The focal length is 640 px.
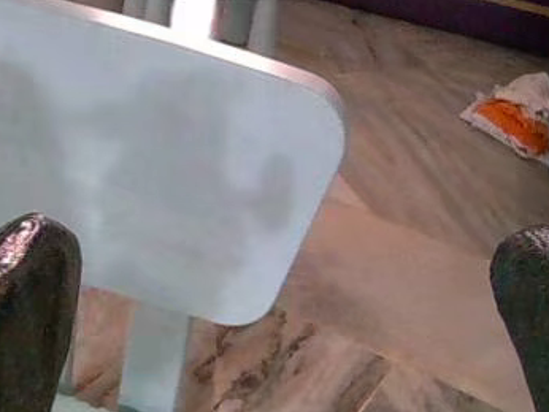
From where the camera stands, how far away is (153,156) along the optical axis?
14.90 inches

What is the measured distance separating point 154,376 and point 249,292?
11.9 cm

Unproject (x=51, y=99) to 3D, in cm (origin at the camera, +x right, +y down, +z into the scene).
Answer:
(-13.0, -6.2, 37.2)

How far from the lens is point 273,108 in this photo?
34.9 centimetres

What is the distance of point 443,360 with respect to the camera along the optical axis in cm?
100.9

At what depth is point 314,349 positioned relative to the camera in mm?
987

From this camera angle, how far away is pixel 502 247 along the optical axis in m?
0.105

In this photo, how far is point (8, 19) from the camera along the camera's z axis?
35.3 centimetres

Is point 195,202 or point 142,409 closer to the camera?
point 195,202

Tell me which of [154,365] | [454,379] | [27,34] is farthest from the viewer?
[454,379]

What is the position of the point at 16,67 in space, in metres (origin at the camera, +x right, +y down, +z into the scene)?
(-0.149, -0.080, 0.367)

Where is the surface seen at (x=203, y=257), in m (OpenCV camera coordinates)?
(-0.044, 0.034, 0.410)

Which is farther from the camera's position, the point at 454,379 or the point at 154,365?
the point at 454,379

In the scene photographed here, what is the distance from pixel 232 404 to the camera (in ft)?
2.973

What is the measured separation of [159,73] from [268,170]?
0.081 m

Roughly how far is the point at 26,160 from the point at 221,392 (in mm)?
602

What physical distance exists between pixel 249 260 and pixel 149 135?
99 millimetres

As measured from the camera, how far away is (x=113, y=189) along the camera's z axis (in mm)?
396

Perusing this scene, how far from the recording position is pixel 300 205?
37.4 cm

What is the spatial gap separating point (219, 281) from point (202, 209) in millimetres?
54

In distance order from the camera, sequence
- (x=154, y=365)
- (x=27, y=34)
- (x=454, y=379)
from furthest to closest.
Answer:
(x=454, y=379) → (x=154, y=365) → (x=27, y=34)

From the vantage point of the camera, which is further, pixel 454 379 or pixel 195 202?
pixel 454 379
